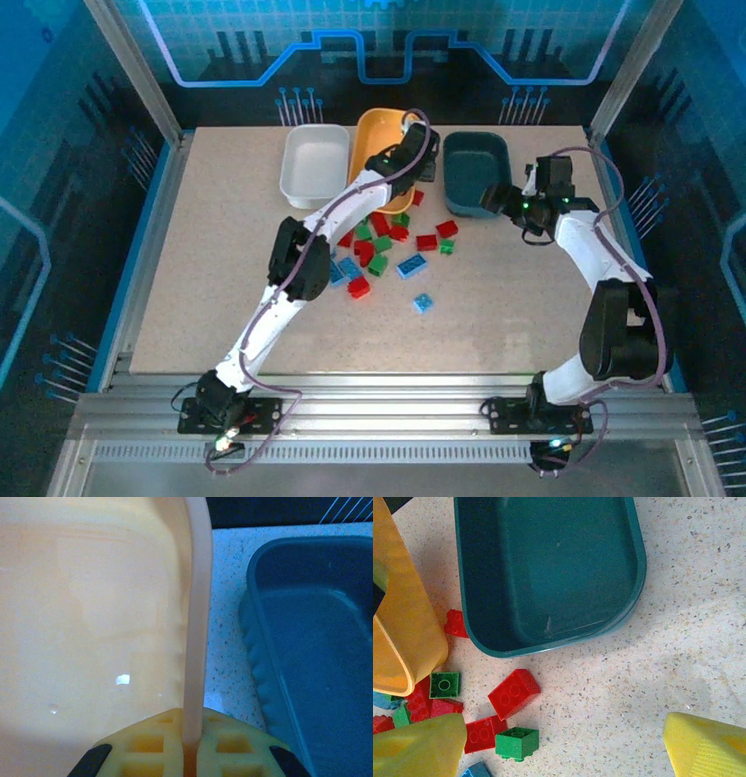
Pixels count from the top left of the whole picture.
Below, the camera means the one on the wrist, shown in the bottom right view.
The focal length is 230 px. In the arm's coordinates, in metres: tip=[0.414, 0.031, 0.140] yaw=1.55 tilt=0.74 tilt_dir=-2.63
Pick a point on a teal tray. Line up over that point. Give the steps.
Teal tray: pixel (548, 567)
Where the gripper would land: (622, 696)
Error right in the picture: about -0.072 m
Error up in the picture: about 0.139 m
Picture right, in the arm's axes = (cos(yaw), sin(yaw)) = (cos(1.55), sin(1.55)) = (0.021, 1.000)
Picture up, in the arm's axes = (-sin(yaw), cos(yaw)) = (-1.000, 0.021)
Move = error right * picture right + error up * picture up = -0.072 * (0.021, 1.000) + 0.139 * (-1.000, 0.021) = (-0.141, -0.069) m
New position = tip + move = (0.414, 0.031) + (-0.141, -0.069) = (0.273, -0.038) m
Distance to move = sqrt((-0.141)^2 + (-0.069)^2) = 0.157 m
Lined up to begin with (within 0.02 m)? 0.157 >= 0.02, so no
